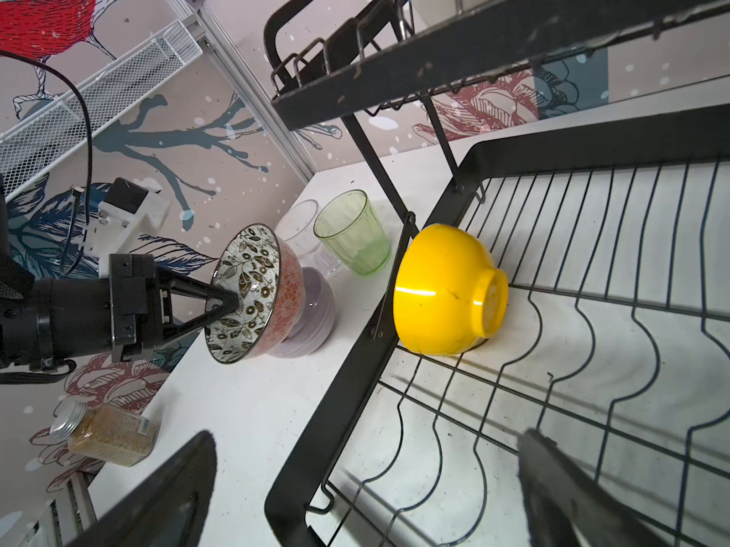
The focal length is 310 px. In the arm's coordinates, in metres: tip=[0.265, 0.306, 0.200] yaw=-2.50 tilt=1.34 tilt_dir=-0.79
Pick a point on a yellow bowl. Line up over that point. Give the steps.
Yellow bowl: at (443, 288)
Going straight down, the gripper lands at: (504, 540)
Error right in the picture ~ 0.019 m (measured in the arm's xy plane; from this camera angle, the point appears left of the landing spot)
Error up in the picture ~ 0.123 m
Picture right, in the arm's axes = (cos(yaw), sin(yaw)) = (cos(-2.50), sin(-2.50)) = (-0.801, -0.598)
Picture up, in the arm's axes = (-sin(yaw), cos(yaw)) = (0.598, -0.801)
Move = error right * picture right + error up * picture up = 0.019 * (-0.801, -0.598) + 0.123 * (0.598, -0.801) = (0.058, -0.110) m
New position = tip + move = (0.265, 0.306) + (0.058, -0.110) = (0.323, 0.196) m
Length of the move = sqrt(0.058**2 + (-0.110)**2) = 0.124 m
Lined up to begin with (within 0.02 m)? 0.124 >= 0.02, so no
